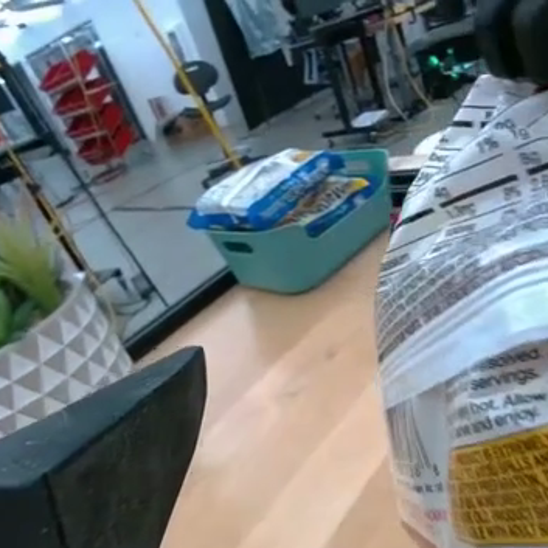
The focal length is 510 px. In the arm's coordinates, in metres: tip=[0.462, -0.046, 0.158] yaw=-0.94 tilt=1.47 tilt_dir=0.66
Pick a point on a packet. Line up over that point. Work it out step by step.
Packet: at (252, 199)
Going straight down, the gripper lands: below the picture
Gap right in the picture ≈ -0.111 m
Gap up in the picture ≈ 0.366 m
Picture right, in the arm's axes = (cos(yaw), sin(yaw)) = (cos(-0.94), sin(-0.94)) = (0.590, -0.808)
Picture up, in the arm's axes = (-sin(yaw), cos(yaw)) = (0.808, 0.590)
Move = gap right × picture right + gap up × picture up = -0.111 × (0.590, -0.808) + 0.366 × (0.808, 0.590) = (0.230, 0.306) m
New position = tip + move = (0.462, -0.046) + (0.230, 0.306) = (0.692, 0.260) m
Distance to move = √(0.230² + 0.306²) = 0.383 m
Lined up to begin with (within 0.02 m)? 0.383 ≥ 0.02, so no
